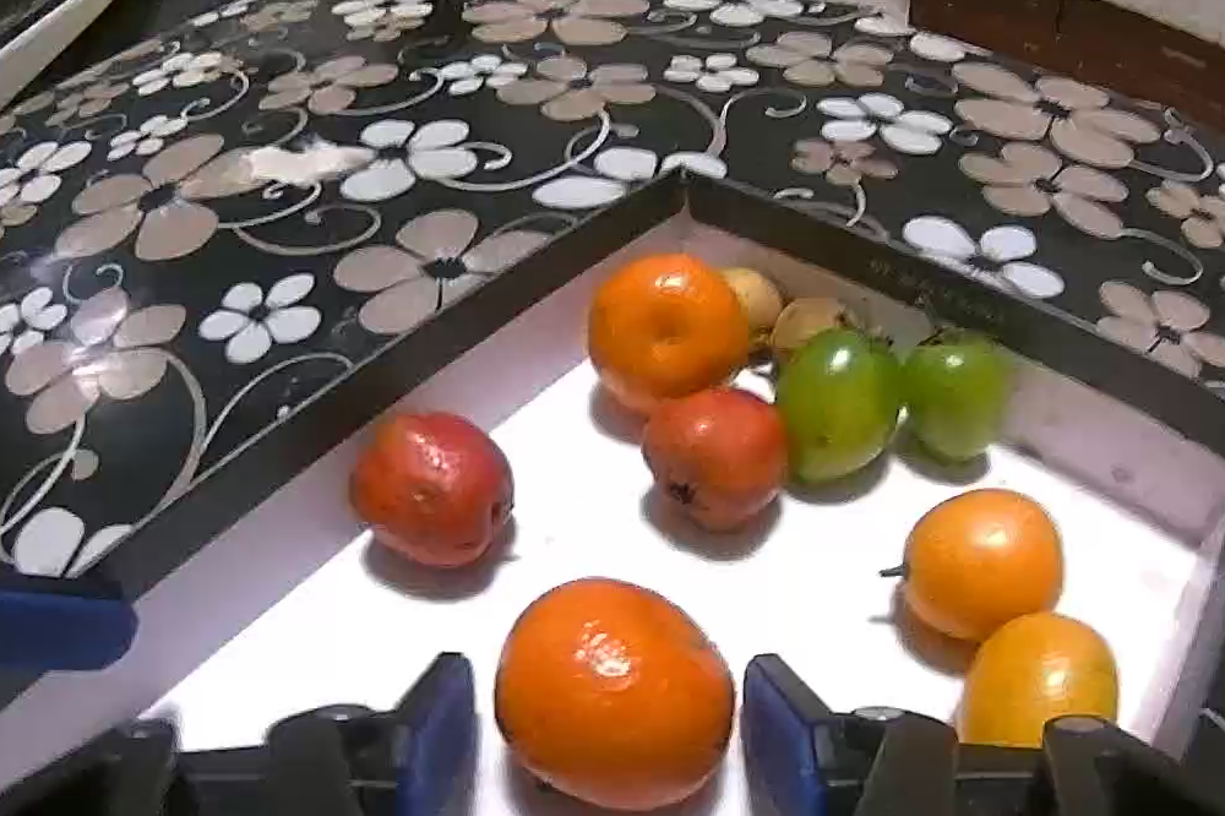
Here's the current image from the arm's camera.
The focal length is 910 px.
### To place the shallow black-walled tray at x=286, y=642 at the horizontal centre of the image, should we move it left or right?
Right

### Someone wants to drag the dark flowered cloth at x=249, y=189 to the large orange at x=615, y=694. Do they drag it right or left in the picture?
Right

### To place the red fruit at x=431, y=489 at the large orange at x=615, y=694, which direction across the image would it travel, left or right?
Right

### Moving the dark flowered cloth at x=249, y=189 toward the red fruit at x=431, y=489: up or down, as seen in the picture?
Down

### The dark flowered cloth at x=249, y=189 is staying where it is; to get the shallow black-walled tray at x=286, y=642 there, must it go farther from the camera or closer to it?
Farther

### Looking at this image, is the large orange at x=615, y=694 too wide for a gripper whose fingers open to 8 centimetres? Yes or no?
No

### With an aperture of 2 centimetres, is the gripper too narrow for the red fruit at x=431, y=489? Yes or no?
Yes

